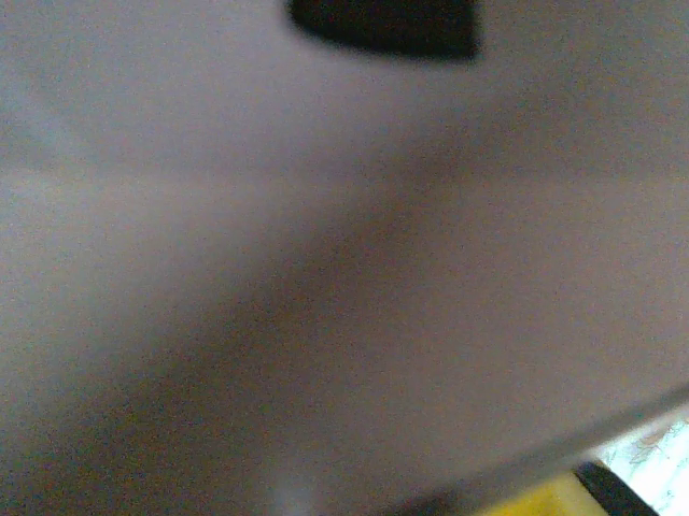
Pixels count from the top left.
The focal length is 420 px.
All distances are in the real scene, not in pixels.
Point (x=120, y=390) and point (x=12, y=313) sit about 2.6 centimetres from each other.
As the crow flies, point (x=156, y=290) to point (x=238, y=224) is 2.3 centimetres.
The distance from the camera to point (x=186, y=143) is 8.7 centimetres.
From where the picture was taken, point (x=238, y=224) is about 9.4 centimetres away.
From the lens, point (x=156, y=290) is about 9.1 centimetres away.
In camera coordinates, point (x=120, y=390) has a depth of 8.9 centimetres.
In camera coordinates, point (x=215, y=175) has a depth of 9.0 centimetres.
